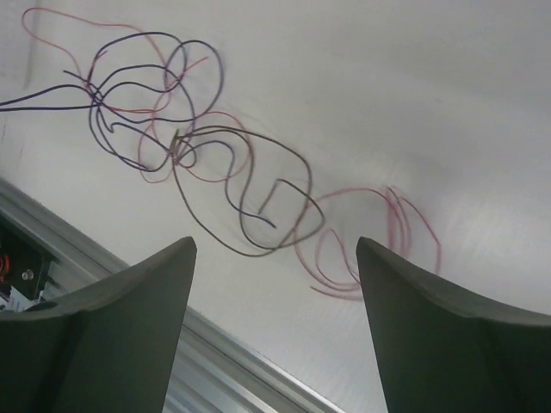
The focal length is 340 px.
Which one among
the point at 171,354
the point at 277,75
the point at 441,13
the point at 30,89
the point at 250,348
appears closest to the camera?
the point at 171,354

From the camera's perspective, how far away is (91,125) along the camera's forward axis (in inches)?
14.70

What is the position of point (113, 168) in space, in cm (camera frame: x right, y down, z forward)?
(-18.3, -3.8, 36.6)

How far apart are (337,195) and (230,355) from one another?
191mm

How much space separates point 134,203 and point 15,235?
0.186 m

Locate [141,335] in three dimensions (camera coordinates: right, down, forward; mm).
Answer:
(-39, 37, 93)

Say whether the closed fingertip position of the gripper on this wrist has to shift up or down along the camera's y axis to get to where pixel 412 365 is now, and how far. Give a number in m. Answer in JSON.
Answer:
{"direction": "down", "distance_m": 0.027}

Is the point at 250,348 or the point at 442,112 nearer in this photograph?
the point at 442,112

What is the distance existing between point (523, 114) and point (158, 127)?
310 mm

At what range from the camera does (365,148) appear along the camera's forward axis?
0.273 meters

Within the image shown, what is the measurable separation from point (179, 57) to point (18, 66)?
0.229 m

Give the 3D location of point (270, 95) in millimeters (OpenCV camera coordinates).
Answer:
(-9, -95, 298)

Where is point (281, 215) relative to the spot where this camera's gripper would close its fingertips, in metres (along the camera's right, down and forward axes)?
(0.001, -0.007, 0.153)

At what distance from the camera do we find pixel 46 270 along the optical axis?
16.03 inches

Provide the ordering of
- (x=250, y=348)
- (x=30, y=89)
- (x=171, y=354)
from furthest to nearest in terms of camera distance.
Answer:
(x=30, y=89)
(x=250, y=348)
(x=171, y=354)

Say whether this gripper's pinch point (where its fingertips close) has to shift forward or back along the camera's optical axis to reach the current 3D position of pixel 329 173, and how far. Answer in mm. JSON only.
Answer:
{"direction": "forward", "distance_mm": 135}

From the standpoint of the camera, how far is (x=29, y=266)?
1.339 ft

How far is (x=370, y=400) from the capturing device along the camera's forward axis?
0.286m

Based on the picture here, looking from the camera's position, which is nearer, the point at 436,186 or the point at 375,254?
the point at 375,254

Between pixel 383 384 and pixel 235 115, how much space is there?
0.834ft

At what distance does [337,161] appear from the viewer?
0.281m

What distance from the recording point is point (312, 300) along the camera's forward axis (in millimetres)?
297

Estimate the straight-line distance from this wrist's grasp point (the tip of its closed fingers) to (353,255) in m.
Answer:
0.148

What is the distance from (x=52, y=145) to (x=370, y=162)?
1.200ft

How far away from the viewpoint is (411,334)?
3.62 inches

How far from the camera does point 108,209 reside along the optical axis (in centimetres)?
37.2

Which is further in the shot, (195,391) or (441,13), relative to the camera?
(195,391)
